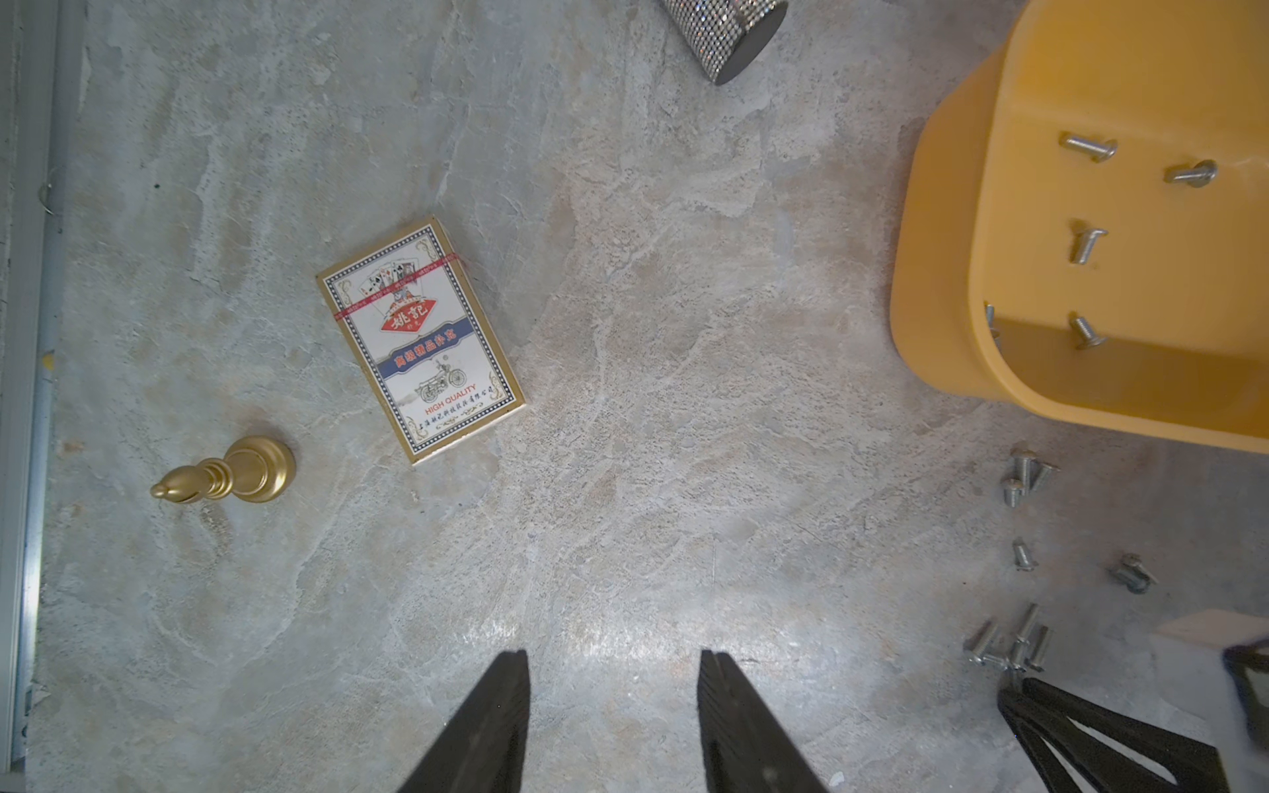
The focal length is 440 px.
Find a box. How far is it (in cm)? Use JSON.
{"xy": [407, 312], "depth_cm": 19.2}
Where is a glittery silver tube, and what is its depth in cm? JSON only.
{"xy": [729, 28], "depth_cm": 18.2}
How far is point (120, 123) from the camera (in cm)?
19.6
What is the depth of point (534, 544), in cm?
22.0
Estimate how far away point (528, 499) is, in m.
0.218
